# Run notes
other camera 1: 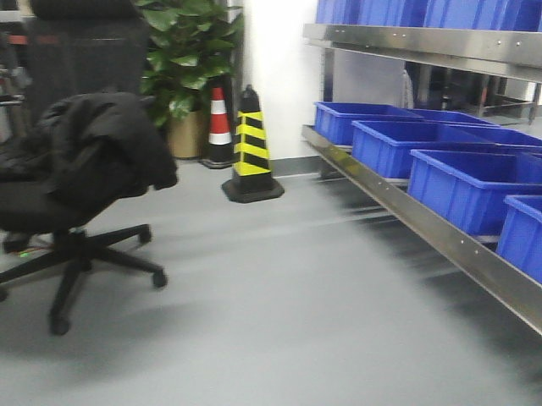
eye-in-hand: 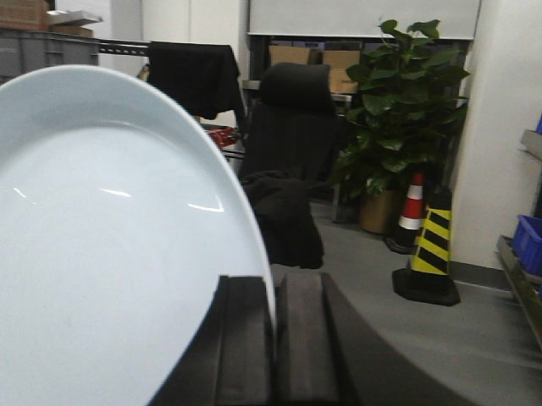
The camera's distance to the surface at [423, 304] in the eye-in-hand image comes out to 2.1 meters.
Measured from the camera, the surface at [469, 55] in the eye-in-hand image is 2.7 meters away.
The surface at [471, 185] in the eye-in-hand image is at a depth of 2.2 meters.
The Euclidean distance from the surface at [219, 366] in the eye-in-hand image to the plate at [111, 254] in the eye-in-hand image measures 0.1 meters.
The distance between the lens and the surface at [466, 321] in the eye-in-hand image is 1.9 meters.
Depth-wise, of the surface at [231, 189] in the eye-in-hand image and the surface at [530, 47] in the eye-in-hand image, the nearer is the surface at [231, 189] in the eye-in-hand image.
